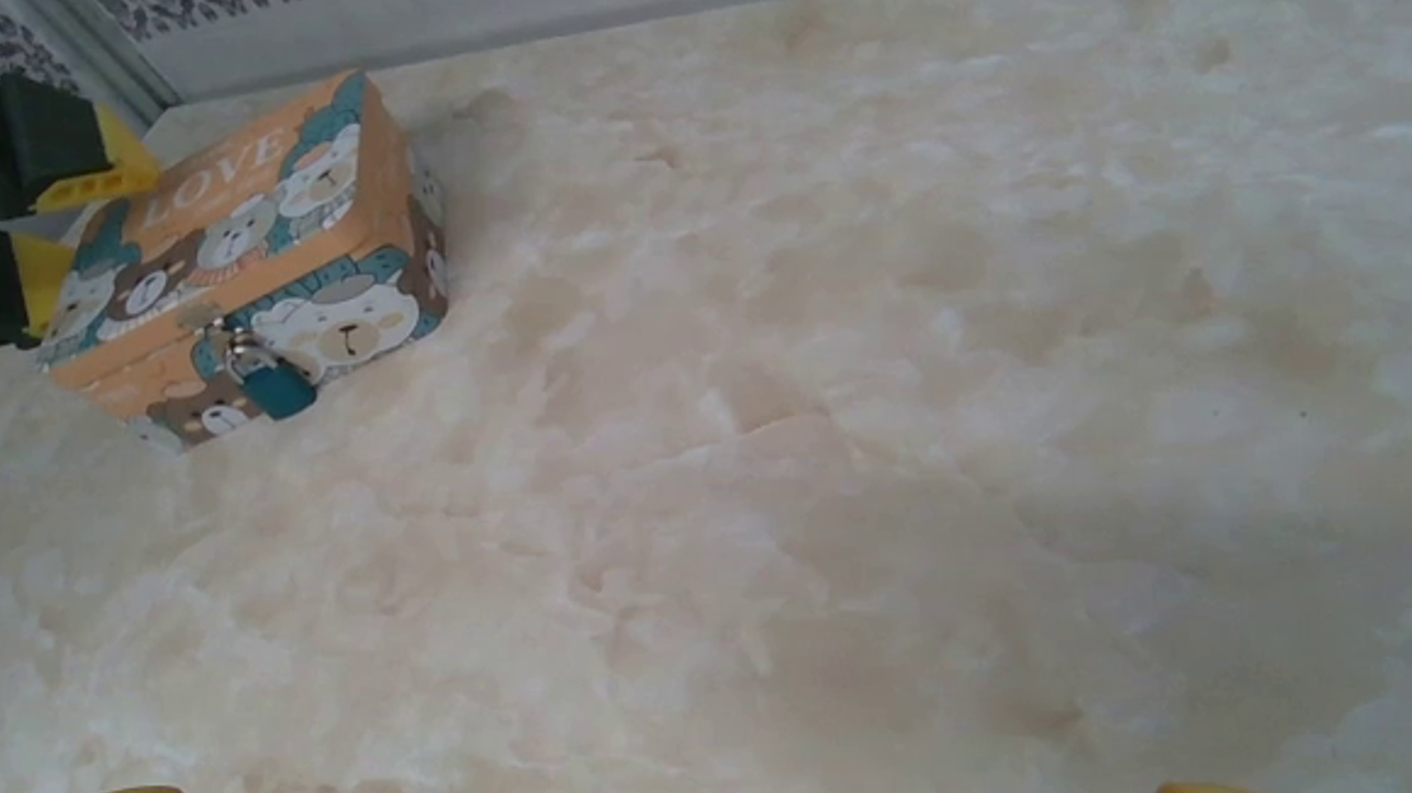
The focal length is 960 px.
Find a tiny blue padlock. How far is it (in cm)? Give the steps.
Location: (271, 380)
Opposite edges: (231, 340), (300, 409)
Size in the image = sqrt((300 - 231)^2 + (409 - 340)^2) = 98 px
True size: about 4.4 cm
Depth = focal length * true size / size in the image = 960 * 4.4 / 98 = 43.1 cm
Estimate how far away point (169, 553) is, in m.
0.435
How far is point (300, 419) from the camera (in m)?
0.450
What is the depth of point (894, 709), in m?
0.264
